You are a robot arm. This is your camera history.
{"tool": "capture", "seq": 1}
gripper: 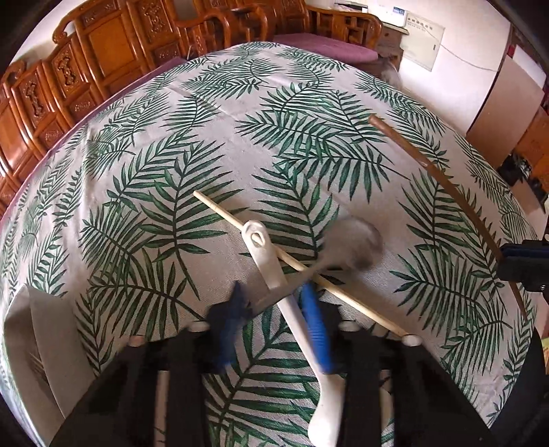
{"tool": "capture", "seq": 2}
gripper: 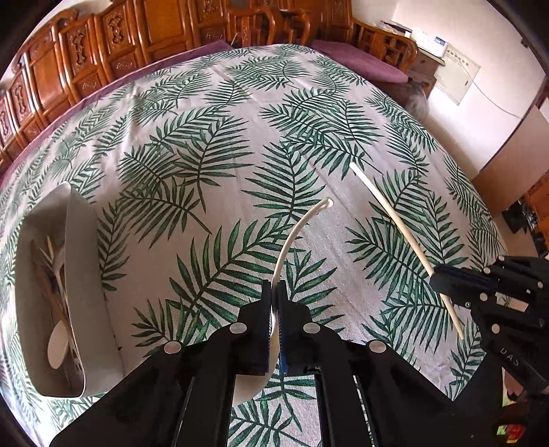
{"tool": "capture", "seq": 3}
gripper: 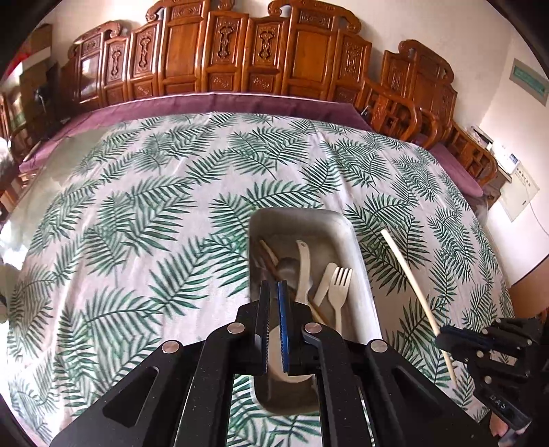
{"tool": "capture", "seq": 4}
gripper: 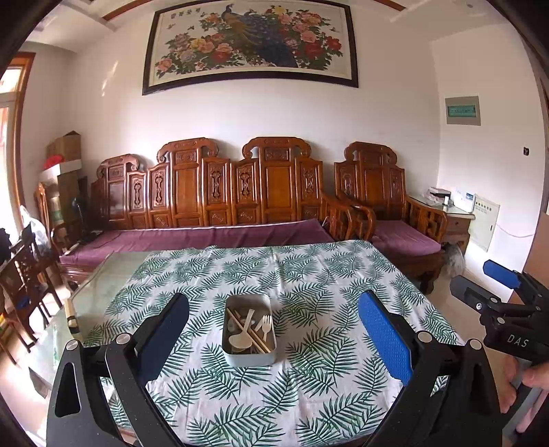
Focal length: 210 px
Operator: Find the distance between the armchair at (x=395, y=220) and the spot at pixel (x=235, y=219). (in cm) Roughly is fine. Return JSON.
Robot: {"value_cm": 136}
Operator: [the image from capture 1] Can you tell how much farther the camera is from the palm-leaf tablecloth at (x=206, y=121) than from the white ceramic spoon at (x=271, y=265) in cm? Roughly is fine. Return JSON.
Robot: {"value_cm": 8}
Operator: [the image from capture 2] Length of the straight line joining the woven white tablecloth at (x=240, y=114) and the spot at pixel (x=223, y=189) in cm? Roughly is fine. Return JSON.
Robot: {"value_cm": 14}
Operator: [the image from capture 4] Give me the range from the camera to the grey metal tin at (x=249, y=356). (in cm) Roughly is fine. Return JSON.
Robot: {"value_cm": 40}
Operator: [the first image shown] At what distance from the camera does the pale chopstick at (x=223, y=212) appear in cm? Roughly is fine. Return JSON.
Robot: {"value_cm": 15}
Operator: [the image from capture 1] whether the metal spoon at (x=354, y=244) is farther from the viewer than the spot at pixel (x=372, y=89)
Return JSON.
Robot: {"value": false}
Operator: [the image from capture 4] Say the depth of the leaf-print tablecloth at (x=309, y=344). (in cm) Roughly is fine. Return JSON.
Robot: {"value_cm": 48}
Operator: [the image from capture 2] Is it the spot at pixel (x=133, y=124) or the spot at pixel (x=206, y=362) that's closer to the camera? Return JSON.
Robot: {"value": "spot at pixel (x=206, y=362)"}
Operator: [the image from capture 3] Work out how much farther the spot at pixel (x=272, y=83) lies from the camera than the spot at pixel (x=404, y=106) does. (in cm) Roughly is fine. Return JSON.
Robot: {"value_cm": 32}
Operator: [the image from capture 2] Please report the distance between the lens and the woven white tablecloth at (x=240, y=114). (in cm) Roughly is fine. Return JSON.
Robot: {"value_cm": 26}
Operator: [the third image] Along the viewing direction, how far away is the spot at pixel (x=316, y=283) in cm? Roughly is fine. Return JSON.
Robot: {"value_cm": 24}
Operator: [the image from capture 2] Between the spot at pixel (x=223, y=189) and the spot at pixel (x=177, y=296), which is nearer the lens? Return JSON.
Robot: {"value": "spot at pixel (x=177, y=296)"}
